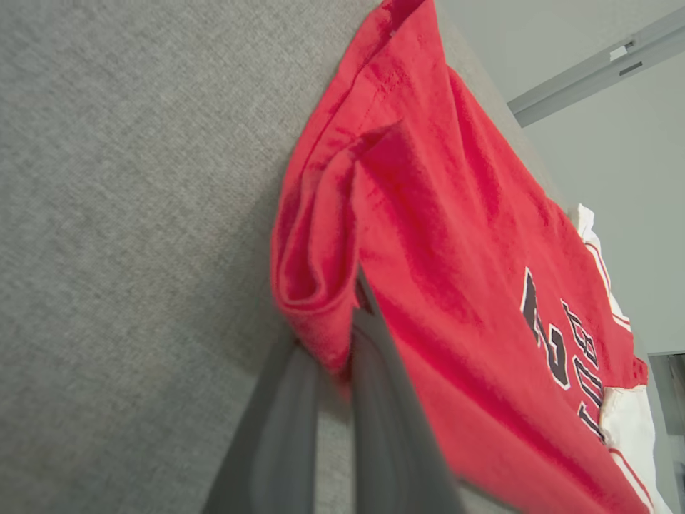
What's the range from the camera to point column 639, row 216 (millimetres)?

798 millimetres

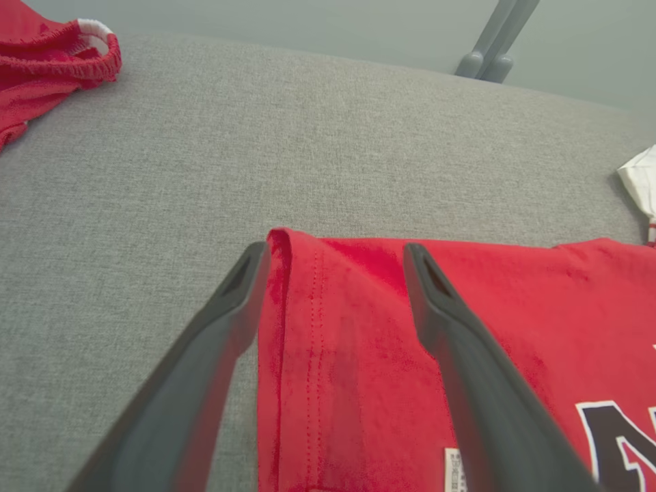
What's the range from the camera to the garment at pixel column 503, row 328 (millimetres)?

173 millimetres

